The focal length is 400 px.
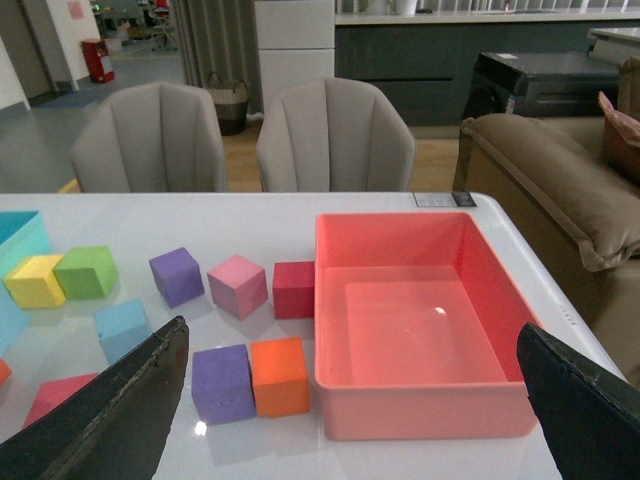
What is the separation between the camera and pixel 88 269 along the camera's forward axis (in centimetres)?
59.6

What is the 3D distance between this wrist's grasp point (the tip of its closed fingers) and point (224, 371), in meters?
0.365

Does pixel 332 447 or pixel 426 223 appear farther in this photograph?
pixel 426 223

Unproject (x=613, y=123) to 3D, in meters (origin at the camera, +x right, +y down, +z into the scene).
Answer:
(0.905, -0.375, 1.217)

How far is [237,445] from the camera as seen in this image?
42.5cm

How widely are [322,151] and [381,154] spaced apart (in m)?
0.175

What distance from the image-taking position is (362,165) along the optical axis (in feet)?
3.986

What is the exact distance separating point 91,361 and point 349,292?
37.3 centimetres

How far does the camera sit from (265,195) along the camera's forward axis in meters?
0.944

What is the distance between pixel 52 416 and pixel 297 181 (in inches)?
45.91

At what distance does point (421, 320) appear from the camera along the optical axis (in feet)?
1.885

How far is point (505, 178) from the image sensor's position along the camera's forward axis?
1441 mm

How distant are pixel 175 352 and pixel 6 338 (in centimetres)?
63.3

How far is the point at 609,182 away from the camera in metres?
1.054

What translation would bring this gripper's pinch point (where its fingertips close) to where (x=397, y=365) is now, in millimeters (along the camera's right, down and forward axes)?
(90, 131, 406)

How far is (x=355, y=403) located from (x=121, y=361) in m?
0.337

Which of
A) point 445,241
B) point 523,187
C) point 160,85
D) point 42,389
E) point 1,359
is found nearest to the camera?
point 42,389

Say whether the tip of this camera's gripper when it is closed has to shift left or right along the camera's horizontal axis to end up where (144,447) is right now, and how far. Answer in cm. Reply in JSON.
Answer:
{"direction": "left", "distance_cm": 4.4}

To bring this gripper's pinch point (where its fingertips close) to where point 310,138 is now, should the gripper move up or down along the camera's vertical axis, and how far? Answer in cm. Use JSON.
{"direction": "up", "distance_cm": 33.4}

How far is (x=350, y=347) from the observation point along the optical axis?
0.534 m

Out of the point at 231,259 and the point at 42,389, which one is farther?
the point at 231,259

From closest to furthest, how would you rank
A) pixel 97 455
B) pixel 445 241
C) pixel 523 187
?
pixel 97 455 → pixel 445 241 → pixel 523 187

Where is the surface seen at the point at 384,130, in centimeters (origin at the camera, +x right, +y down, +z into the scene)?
(18.4, -32.9, 114.4)

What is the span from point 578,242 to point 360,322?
27.93 inches

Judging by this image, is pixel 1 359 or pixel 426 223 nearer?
pixel 1 359

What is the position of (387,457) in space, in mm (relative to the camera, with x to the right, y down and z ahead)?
(70, 222, 413)

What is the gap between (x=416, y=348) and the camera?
20.90 inches
